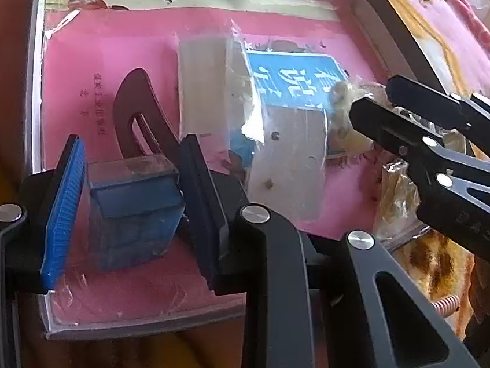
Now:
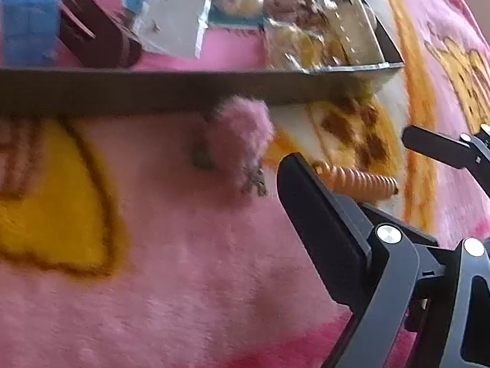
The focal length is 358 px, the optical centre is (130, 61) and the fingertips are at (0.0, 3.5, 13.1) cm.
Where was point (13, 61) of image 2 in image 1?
[108, 263]
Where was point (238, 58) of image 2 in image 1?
[346, 201]
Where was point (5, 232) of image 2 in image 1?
out of view
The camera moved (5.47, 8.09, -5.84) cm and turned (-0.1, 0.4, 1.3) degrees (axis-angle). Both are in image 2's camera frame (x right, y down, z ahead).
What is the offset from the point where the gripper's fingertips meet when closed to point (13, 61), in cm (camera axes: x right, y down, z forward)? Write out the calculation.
In image 1: (108, 263)
Lens distortion: too large to triangulate
Depth ≈ 18.2 cm
Right of the camera ≈ -6.2 cm
Down from the camera ≈ 0.0 cm
Offset = (right, down, depth) - fingertips = (-6.2, 0.0, 18.2) - (0.0, 3.5, 13.1) = (-6.2, -3.5, 5.1) cm
Between the fingers? no
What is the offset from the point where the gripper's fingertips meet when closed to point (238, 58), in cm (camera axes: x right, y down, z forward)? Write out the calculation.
In image 1: (346, 201)
Lens distortion: too large to triangulate
Depth ≈ 22.9 cm
Right of the camera ≈ 7.1 cm
Down from the camera ≈ -0.2 cm
Offset = (right, down, depth) - fingertips = (7.1, -0.2, 22.9) - (0.0, 3.5, 13.1) = (7.1, -3.7, 9.8) cm
Between the fingers? no
